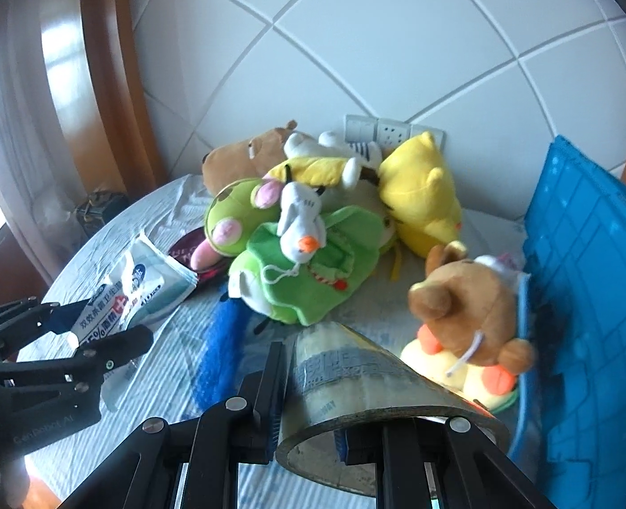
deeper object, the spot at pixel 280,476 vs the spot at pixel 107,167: The spot at pixel 107,167
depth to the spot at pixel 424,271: 18.8 inches
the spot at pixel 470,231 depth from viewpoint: 22.3 inches
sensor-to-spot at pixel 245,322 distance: 15.5 inches
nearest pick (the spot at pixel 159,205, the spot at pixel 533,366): The spot at pixel 533,366
